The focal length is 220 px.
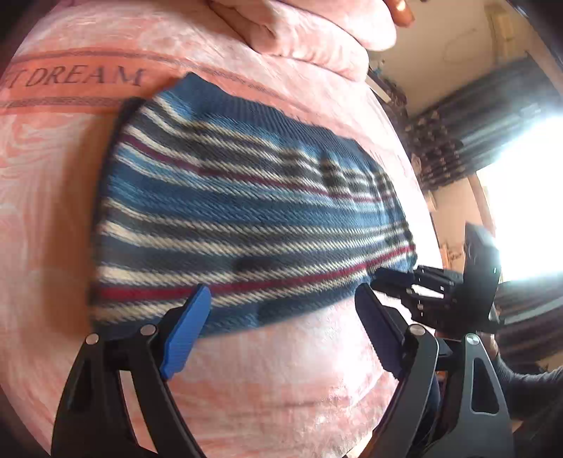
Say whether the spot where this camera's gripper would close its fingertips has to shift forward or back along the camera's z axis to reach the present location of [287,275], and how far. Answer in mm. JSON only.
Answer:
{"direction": "forward", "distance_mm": 81}

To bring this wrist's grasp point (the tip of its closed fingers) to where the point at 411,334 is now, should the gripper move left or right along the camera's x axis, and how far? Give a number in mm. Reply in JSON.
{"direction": "right", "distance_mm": 51}

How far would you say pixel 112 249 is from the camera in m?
0.114

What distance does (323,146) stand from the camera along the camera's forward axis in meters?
0.317

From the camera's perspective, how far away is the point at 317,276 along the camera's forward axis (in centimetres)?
23.8

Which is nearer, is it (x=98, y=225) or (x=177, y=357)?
(x=177, y=357)

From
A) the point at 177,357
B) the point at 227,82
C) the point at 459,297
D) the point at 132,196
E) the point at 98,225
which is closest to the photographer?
the point at 177,357

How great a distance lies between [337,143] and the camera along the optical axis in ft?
1.169

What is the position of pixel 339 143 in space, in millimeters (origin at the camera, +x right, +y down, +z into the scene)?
(102, -158, 361)

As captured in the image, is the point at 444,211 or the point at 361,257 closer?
the point at 361,257

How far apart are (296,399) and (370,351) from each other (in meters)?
0.149

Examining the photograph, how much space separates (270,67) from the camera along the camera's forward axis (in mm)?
353

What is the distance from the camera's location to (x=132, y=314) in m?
0.114

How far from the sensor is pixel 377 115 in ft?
2.339

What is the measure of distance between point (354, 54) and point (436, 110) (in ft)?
7.280

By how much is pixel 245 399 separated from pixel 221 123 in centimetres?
27.3

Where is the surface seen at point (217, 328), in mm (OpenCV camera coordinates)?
(-51, 76, 151)

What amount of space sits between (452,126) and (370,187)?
2.463 meters

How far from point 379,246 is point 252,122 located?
0.895 ft

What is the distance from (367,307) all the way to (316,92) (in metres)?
0.504

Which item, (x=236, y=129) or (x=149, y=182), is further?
(x=236, y=129)

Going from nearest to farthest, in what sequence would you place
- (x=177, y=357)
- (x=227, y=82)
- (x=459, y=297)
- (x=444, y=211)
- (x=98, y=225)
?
(x=177, y=357), (x=98, y=225), (x=459, y=297), (x=227, y=82), (x=444, y=211)

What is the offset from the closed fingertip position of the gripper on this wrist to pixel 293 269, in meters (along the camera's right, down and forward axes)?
(0.011, 0.004, 0.088)

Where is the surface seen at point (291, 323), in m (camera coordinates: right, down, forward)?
(0.009, 0.097, 0.212)

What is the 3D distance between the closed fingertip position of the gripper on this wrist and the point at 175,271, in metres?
0.080

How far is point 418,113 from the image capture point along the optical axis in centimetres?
202.8

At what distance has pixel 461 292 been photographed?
0.175m
